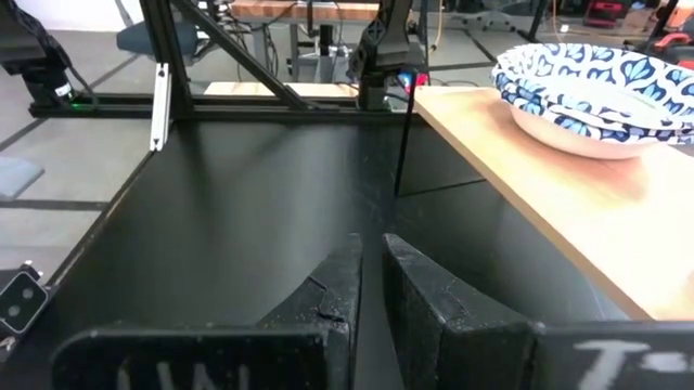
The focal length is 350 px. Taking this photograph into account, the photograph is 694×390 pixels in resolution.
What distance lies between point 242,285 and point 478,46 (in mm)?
4370

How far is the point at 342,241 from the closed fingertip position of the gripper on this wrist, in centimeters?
32.4

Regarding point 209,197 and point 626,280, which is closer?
point 626,280

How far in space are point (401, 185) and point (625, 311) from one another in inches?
13.38

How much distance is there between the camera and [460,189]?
0.520m

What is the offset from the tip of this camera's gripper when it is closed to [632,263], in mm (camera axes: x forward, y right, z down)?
(110, 170, 25)

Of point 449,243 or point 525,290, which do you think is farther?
point 449,243

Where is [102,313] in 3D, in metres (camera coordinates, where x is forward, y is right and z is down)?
(0.343, -0.239, 0.117)

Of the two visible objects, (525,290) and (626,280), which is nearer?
(626,280)

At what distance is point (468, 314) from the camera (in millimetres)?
62

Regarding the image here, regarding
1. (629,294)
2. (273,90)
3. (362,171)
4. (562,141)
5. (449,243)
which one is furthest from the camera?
(273,90)

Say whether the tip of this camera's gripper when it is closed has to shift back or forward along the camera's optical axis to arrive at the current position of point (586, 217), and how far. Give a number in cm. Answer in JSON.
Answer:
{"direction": "forward", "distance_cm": 14.3}

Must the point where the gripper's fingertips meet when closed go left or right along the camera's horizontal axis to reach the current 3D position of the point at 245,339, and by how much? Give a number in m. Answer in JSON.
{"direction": "left", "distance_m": 0.020}

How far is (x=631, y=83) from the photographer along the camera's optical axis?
1.193 ft

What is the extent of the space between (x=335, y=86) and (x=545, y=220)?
0.632m

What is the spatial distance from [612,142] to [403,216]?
24.8 centimetres

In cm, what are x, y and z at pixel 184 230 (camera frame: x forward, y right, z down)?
(43.6, -19.9, 4.4)

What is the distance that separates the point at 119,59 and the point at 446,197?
3.653 m

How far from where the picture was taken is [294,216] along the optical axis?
46.4 cm

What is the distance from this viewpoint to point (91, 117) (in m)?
0.673

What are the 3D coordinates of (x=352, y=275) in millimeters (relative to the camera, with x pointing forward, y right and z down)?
(76, 2, 17)

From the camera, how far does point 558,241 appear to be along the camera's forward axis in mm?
240

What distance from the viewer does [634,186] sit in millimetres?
284

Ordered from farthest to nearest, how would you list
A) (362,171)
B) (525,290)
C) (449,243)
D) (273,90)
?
(273,90) > (362,171) > (449,243) > (525,290)

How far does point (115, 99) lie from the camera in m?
0.695

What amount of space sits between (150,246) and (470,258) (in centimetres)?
37.7

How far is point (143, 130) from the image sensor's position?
2.073 ft
